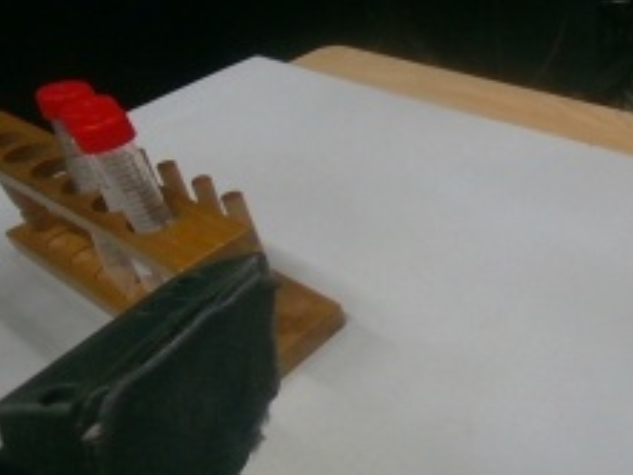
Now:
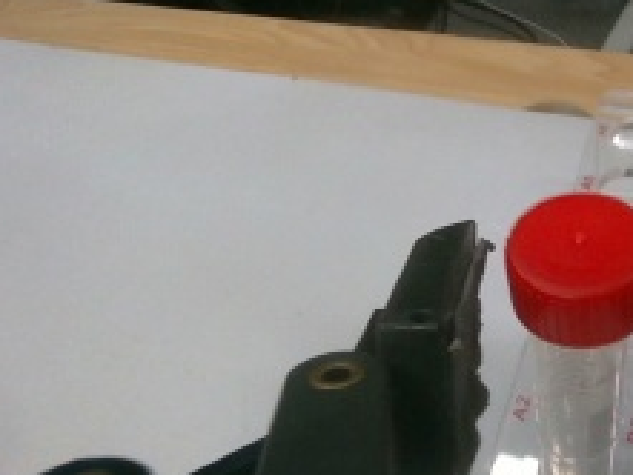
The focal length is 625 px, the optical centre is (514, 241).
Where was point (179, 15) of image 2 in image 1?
[477, 82]
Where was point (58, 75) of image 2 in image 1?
[403, 116]
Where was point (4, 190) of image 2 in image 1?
[381, 193]
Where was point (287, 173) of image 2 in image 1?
[597, 216]
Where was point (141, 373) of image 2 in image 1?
[507, 338]
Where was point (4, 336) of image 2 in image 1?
[402, 294]
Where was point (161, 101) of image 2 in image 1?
[487, 147]
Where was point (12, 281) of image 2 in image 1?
[400, 258]
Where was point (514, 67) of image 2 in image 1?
out of view
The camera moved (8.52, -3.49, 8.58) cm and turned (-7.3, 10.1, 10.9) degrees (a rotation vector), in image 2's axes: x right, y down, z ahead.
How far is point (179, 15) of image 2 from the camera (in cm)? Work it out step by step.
In image 1: (477, 82)
Lens distortion: small
With the camera's turn undone = (477, 82) rotated by (7.3, -10.1, -10.9) degrees = (321, 9)
Shift in x = 321 - 179 = 142 px
Pixels from centre = 321 - 514 = -193 px
Depth = (focal length * move right - pixels from centre * move ahead) / shift = (625 * 8.52 - (-193) * 8.58) / 142 = (5325 - (-1655.94)) / 142 = 6980.94 / 142 = 49.2 cm
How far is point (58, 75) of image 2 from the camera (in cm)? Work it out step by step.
In image 1: (403, 116)
Lens distortion: small
With the camera's turn undone = (403, 116) rotated by (7.3, -10.1, -10.9) degrees = (247, 58)
Shift in x = 247 - 58 = 189 px
Pixels from centre = 247 - 514 = -267 px
Depth = (focal length * move right - pixels from centre * move ahead) / shift = (625 * 8.52 - (-267) * 8.58) / 189 = (5325 - (-2290.86)) / 189 = 7615.86 / 189 = 40.3 cm
